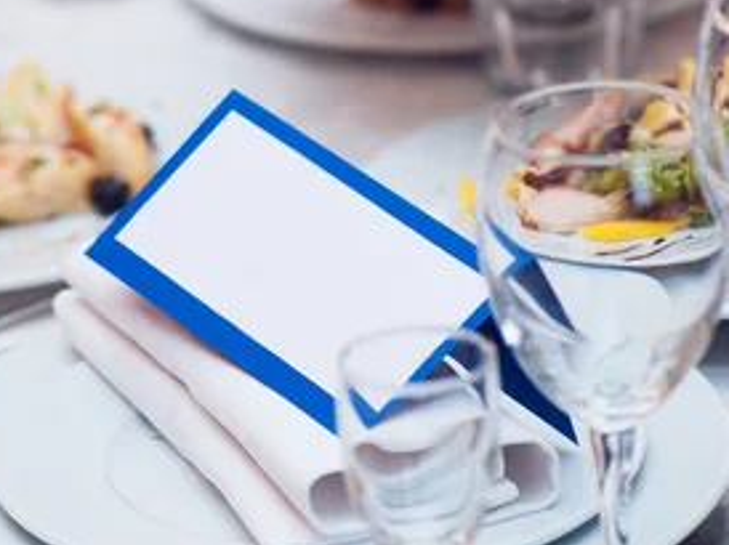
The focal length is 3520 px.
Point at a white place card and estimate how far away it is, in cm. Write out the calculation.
Position in the image: (291, 259)
Endpoints: (137, 200), (557, 424)
Size in the image = √((557 - 137)² + (424 - 200)²) = 476 px
True size ≈ 16.0 cm
Distance from the camera = focal length × true size / size in the image = 3520 × 16.0 / 476 = 118.3 cm
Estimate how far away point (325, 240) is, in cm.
117.5
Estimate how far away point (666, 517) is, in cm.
113.3
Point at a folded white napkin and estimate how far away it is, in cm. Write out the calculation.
Position in the image: (254, 426)
Endpoints: (57, 315), (546, 506)
Size in the image = √((546 - 57)² + (506 - 315)²) = 525 px
True size ≈ 17.4 cm
Distance from the camera = focal length × true size / size in the image = 3520 × 17.4 / 525 = 116.7 cm
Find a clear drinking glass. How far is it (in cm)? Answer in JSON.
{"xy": [424, 535], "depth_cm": 101.6}
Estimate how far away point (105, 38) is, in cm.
170.1
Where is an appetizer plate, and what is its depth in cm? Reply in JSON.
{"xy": [168, 498], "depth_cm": 117.5}
